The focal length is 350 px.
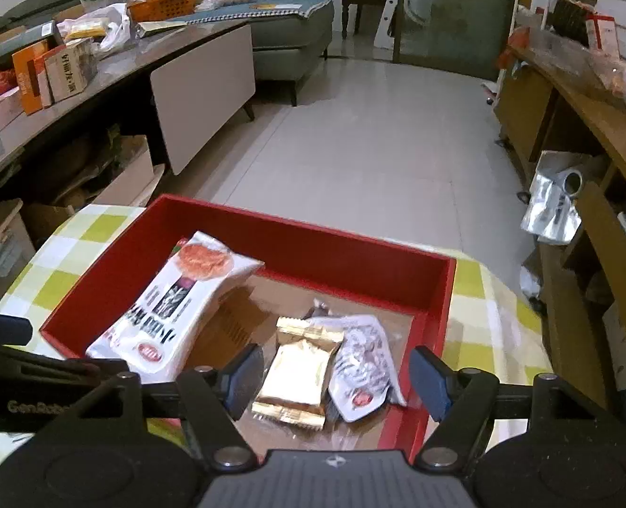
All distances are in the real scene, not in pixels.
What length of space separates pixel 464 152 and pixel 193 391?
119.0cm

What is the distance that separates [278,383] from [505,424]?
173mm

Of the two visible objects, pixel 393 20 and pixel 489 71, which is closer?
pixel 489 71

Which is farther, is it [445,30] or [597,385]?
[445,30]

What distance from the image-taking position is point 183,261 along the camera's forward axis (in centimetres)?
25.5

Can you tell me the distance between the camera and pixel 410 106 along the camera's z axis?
135.2 centimetres

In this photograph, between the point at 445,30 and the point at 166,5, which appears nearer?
the point at 166,5

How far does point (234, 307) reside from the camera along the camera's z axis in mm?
308

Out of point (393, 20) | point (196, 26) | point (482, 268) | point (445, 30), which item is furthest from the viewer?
point (393, 20)

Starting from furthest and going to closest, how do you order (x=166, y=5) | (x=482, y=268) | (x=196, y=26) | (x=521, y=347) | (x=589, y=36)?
(x=166, y=5)
(x=196, y=26)
(x=589, y=36)
(x=482, y=268)
(x=521, y=347)

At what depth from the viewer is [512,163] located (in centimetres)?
103.9

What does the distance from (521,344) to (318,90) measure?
145.5cm

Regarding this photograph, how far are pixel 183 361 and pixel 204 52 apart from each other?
0.838 m

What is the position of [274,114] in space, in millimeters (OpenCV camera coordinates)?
(-153, -534, 1276)

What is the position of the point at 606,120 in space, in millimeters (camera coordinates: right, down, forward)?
(489, -238, 412)

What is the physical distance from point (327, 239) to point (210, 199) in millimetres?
680

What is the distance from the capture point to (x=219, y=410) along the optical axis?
7.1cm

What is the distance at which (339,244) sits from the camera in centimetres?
28.2

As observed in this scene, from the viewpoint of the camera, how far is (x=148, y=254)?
0.319 meters

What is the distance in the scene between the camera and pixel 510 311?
1.052ft

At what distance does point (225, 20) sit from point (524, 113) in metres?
1.018

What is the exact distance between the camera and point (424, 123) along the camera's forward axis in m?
1.232

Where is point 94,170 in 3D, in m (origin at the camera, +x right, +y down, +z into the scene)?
(-0.440, -0.172, 0.601)
